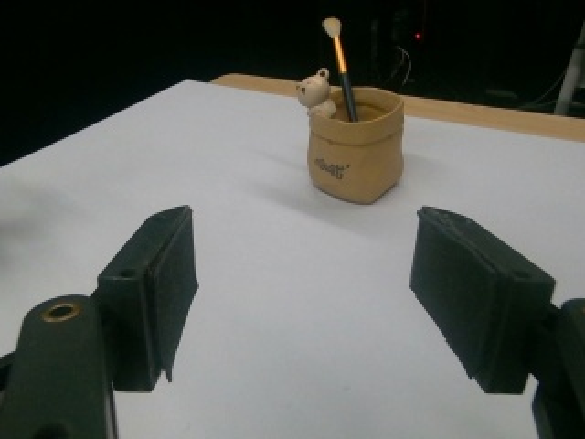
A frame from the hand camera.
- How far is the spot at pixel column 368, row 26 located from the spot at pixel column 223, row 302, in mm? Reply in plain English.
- Straight-line distance, the spot at pixel column 368, row 26 to the spot at pixel column 223, row 302: 1663 mm.
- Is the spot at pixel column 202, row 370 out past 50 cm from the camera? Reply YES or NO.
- NO.
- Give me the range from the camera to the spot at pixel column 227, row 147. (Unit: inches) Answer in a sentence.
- The distance from the camera to the spot at pixel column 227, row 147 is 18.8 in.
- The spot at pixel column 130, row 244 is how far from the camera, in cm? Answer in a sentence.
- The spot at pixel column 130, row 244 lies at roughly 8.2 cm from the camera.
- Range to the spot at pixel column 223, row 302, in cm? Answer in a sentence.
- The spot at pixel column 223, row 302 sits 28.2 cm from the camera.
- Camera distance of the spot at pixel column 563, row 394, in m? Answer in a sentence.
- The z-distance from the camera to the spot at pixel column 563, row 394 is 0.066 m.
